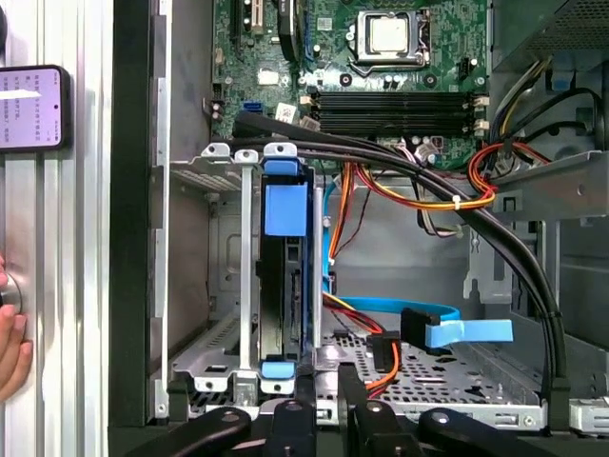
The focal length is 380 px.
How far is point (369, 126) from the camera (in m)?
0.327
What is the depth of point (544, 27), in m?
0.265
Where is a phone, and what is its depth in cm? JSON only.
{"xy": [33, 107], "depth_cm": 34.8}
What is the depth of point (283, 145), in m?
0.194
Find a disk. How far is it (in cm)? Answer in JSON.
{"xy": [278, 287], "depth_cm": 19.8}
